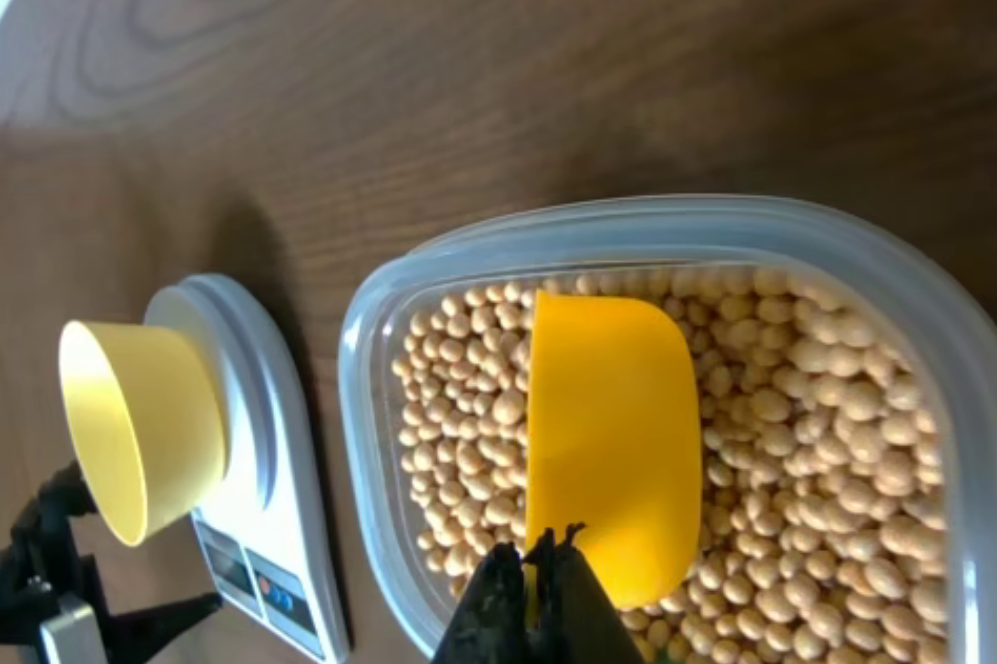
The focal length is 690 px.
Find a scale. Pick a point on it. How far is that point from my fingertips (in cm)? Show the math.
Where the fingertips would meet: at (510, 614), depth ≈ 9.5 cm
Scale: at (257, 522), depth ≈ 38.7 cm
Ahead = object depth − fingertip depth = 38.7 − 9.5 = 29.2 cm
Right of the fingertips ≈ -14.4 cm
Down from the fingertips ≈ 5.5 cm
Straight-line distance = √(ahead² + right² + down²) = √(29.2² + (-14.4)² + 5.5²) = 33.0 cm
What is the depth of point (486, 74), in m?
0.23
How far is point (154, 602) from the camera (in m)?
0.64
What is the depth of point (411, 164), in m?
0.27
